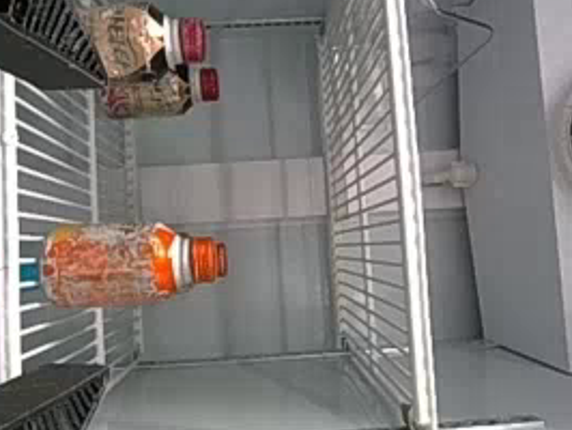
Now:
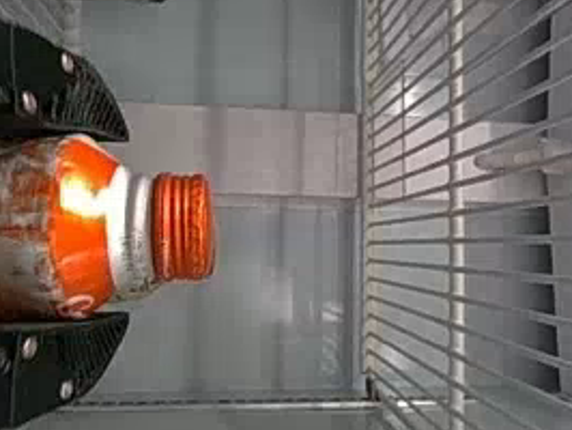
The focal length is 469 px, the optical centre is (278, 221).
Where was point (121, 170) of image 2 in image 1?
[176, 237]
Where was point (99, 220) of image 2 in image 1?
[169, 259]
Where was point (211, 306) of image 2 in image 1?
[234, 296]
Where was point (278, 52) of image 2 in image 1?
[265, 119]
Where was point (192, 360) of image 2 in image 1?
[224, 333]
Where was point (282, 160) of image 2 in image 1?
[273, 194]
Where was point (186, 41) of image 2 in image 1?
[202, 119]
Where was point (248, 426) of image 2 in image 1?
[260, 368]
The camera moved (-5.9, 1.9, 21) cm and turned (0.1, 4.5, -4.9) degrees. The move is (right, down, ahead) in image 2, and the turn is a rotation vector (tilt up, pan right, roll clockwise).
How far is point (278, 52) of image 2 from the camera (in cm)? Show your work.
Same point in image 1: (265, 119)
Lens distortion: small
Without the rotation = (265, 119) rotated by (-0.1, -4.5, 4.9) degrees = (237, 117)
Parallax in y = 117 - 52 = 65 px
Pixels from centre = 117 - 221 = -104 px
Depth = (focal length × move down - pixels from centre × move ahead) / parallax = (469 × 1.9 - (-104) × 21) / 65 = (891.1 - (-2184)) / 65 = 3075.1 / 65 = 47.3 cm
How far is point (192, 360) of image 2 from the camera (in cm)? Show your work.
Same point in image 1: (224, 333)
Lens distortion: small
Without the rotation = (224, 333) rotated by (-0.1, -4.5, 4.9) degrees = (177, 329)
Parallax in y = 329 - 360 = -31 px
Pixels from centre = 329 - 221 = 108 px
Depth = (focal length × move down - pixels from centre × move ahead) / parallax = (469 × 1.9 - 108 × 21) / (-31) = (891.1 - 2268) / (-31) = -1376.9 / (-31) = 44.4 cm
